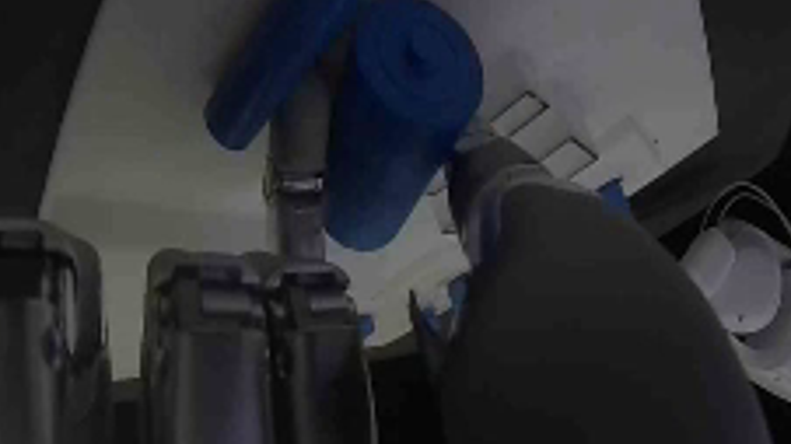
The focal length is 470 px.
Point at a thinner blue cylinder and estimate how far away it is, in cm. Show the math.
Position in the image: (285, 43)
Opposite edges: (256, 20), (316, 62)
Size in the image = sqrt((316 - 256)^2 + (62 - 20)^2) = 73 px
Actual size: about 1.5 cm
Distance = focal length * actual size / size in the image = 470 * 1.5 / 73 = 9.7 cm
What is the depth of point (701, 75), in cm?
21.3
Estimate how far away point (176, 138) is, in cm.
12.8
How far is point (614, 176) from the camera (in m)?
0.273
